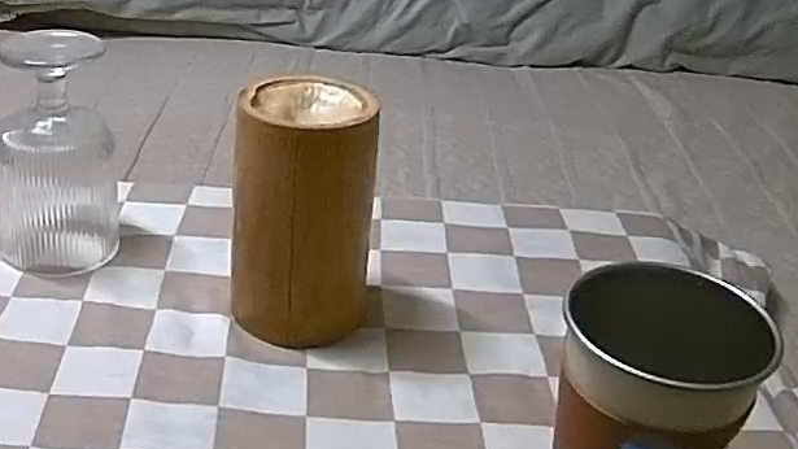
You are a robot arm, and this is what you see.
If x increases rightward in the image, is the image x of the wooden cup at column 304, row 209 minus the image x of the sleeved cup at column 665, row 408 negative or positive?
negative

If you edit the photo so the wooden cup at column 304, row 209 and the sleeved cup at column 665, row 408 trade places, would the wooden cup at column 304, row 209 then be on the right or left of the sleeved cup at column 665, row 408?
right

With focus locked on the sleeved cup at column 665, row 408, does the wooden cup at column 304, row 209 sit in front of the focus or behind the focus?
behind the focus

